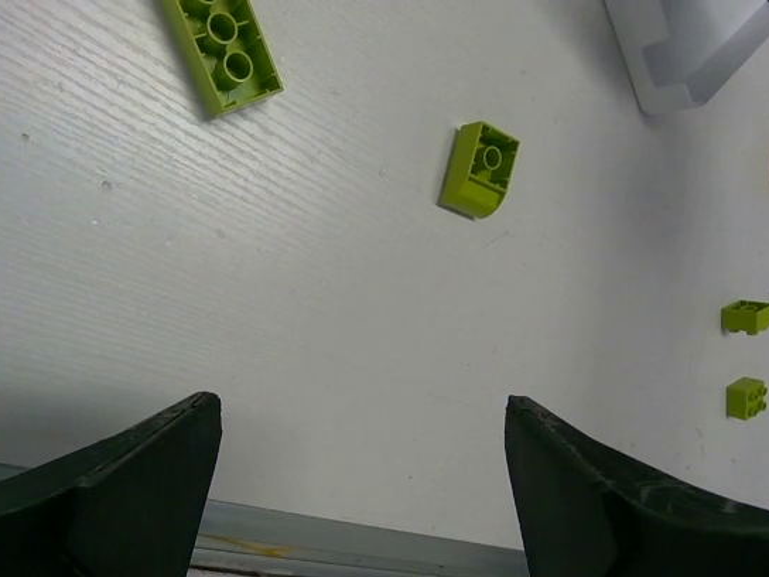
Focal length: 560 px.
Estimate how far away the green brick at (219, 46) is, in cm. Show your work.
True span ≈ 3.5 cm
Edges: (187, 60), (260, 30)
Span in the image = sqrt((260 - 187)^2 + (60 - 30)^2) = 79 px
Depth = focal length * true span / span in the image = 560 * 3.5 / 79 = 24.8 cm
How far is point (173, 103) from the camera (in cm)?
25.3
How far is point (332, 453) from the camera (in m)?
0.329
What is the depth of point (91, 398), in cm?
25.8
